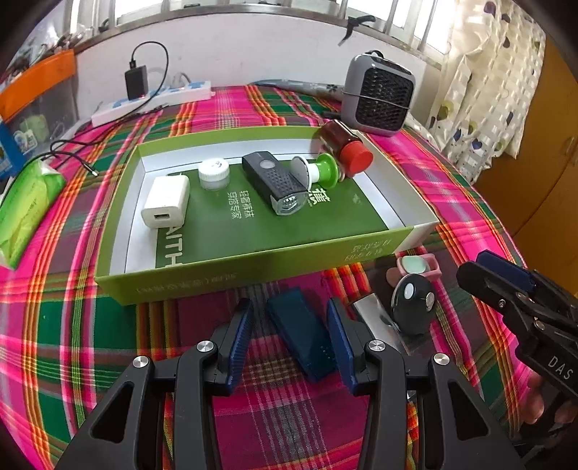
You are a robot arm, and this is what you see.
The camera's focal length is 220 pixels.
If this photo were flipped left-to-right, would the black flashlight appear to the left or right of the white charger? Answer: left
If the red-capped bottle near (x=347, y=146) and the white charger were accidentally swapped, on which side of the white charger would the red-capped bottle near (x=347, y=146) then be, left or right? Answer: left
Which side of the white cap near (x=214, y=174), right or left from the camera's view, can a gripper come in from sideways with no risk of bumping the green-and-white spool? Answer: left
